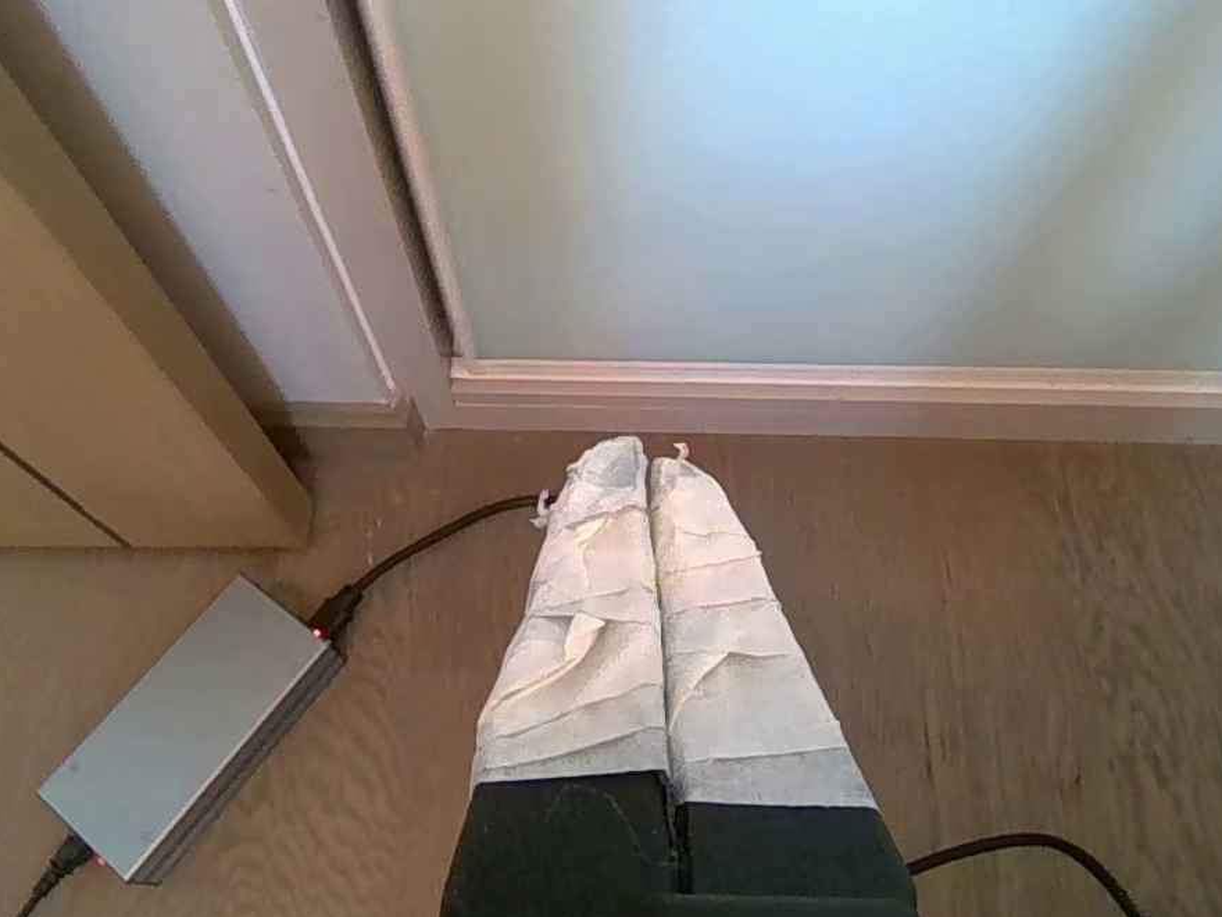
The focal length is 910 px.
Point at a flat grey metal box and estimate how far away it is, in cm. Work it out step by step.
Position in the image: (189, 731)
Endpoints: (88, 847), (301, 619)
Span in the image = sqrt((301 - 88)**2 + (847 - 619)**2) = 312 px
Real span ~ 21.5 cm
Distance from the camera = focal length * real span / span in the image = 910 * 21.5 / 312 = 62.7 cm
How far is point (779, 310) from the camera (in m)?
0.68
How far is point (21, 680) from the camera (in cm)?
74.8
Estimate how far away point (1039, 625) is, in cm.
72.5
